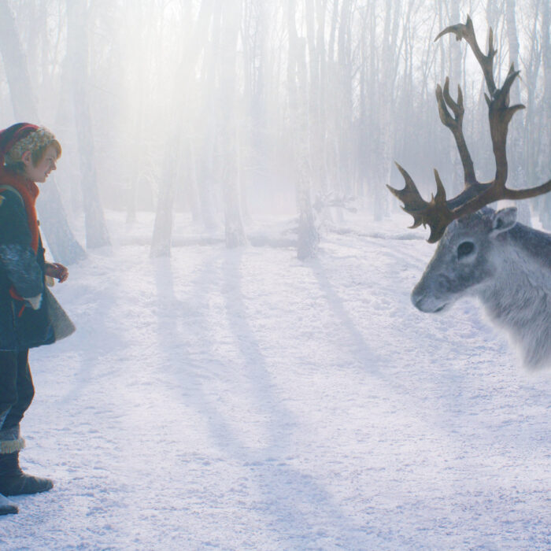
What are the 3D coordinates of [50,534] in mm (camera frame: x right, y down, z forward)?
(-1256, 1450, 3133)

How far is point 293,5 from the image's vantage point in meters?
12.8

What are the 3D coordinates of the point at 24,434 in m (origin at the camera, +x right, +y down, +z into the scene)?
(-2.10, 1.33, 4.68)

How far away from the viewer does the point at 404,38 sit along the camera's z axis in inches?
1329

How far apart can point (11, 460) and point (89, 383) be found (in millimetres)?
2619

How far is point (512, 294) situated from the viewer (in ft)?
13.9

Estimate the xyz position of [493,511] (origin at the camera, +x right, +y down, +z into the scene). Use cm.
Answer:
(132, 143, 340)

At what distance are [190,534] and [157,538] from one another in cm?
18

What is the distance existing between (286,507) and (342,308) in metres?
5.34

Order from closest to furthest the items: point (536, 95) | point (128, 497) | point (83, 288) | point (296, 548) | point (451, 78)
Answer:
point (296, 548), point (128, 497), point (83, 288), point (451, 78), point (536, 95)

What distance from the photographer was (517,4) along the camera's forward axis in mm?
32312

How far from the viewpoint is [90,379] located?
6324 mm

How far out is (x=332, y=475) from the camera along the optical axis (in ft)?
13.0

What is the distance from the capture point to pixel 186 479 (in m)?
3.86

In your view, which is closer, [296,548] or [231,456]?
[296,548]

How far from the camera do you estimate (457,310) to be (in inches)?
336

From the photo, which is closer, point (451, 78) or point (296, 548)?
point (296, 548)

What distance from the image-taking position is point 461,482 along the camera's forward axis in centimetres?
381

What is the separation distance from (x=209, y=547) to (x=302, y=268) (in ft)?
26.7

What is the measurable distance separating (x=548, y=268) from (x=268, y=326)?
4602mm

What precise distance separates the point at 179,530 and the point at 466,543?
159 cm

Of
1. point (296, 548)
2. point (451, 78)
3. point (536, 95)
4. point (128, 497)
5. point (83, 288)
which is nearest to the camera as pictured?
point (296, 548)
